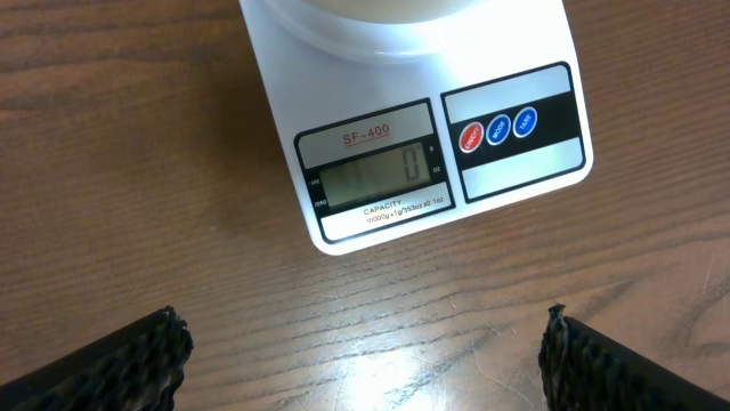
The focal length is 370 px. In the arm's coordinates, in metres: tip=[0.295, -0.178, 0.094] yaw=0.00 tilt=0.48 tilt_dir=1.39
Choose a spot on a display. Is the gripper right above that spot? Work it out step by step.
Display: pixel (389, 171)
Going straight down, the gripper lands at: (347, 272)
Error right in the picture ≈ 0.019 m
Error up in the picture ≈ 0.052 m
Picture right, in the arm's axes = (cos(yaw), sin(yaw)) = (cos(0.00), sin(0.00)) = (1.000, 0.000)
Picture up, in the arm's axes = (-sin(yaw), cos(yaw)) = (0.000, 1.000)
Move = error right × picture right + error up × picture up = 0.019 × (1.000, 0.000) + 0.052 × (0.000, 1.000) = (0.019, 0.052) m
Goal = tip + move = (0.295, -0.178) + (0.019, 0.052) = (0.314, -0.126) m
Length of the move = √(0.019² + 0.052²) = 0.055 m
Lined up (within 0.02 m)? 0.055 ≥ 0.02, so no
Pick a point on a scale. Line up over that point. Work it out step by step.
Scale: pixel (429, 110)
Going straight down, the gripper lands at: (347, 272)
Error right in the picture ≈ 0.037 m
Error up in the picture ≈ 0.082 m
Picture right, in the arm's axes = (cos(yaw), sin(yaw)) = (cos(0.00), sin(0.00)) = (1.000, 0.000)
Picture up, in the arm's axes = (-sin(yaw), cos(yaw)) = (0.000, 1.000)
Move = error right × picture right + error up × picture up = 0.037 × (1.000, 0.000) + 0.082 × (0.000, 1.000) = (0.037, 0.082) m
Goal = tip + move = (0.295, -0.178) + (0.037, 0.082) = (0.332, -0.096) m
Length of the move = √(0.037² + 0.082²) = 0.090 m
Already lined up (within 0.02 m)? 0.090 ≥ 0.02, so no
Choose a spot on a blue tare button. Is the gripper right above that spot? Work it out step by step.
Blue tare button: pixel (497, 130)
Going straight down, the gripper lands at: (347, 272)
Error right in the picture ≈ 0.072 m
Error up in the picture ≈ 0.074 m
Picture right, in the arm's axes = (cos(yaw), sin(yaw)) = (cos(0.00), sin(0.00)) = (1.000, 0.000)
Picture up, in the arm's axes = (-sin(yaw), cos(yaw)) = (0.000, 1.000)
Move = error right × picture right + error up × picture up = 0.072 × (1.000, 0.000) + 0.074 × (0.000, 1.000) = (0.072, 0.074) m
Goal = tip + move = (0.295, -0.178) + (0.072, 0.074) = (0.367, -0.104) m
Length of the move = √(0.072² + 0.074²) = 0.103 m
Lined up (within 0.02 m)? 0.103 ≥ 0.02, so no
